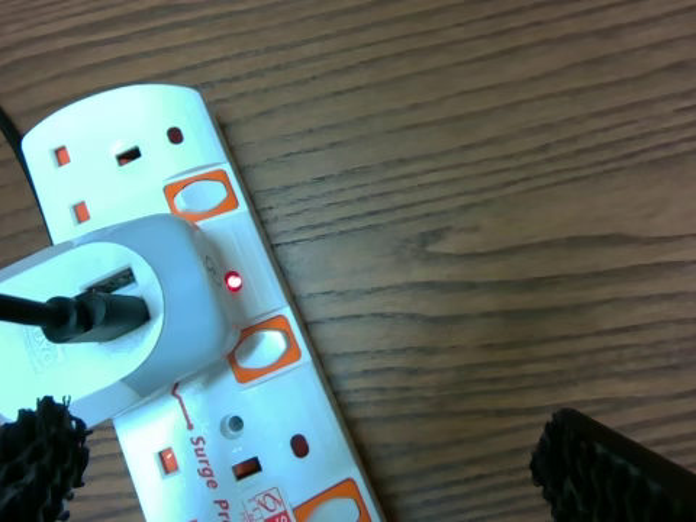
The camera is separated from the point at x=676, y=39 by 18.5 cm.
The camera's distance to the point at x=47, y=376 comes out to 11.1 cm.
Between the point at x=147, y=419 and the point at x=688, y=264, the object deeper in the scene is the point at x=688, y=264.
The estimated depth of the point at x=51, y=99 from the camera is 18.7 cm.
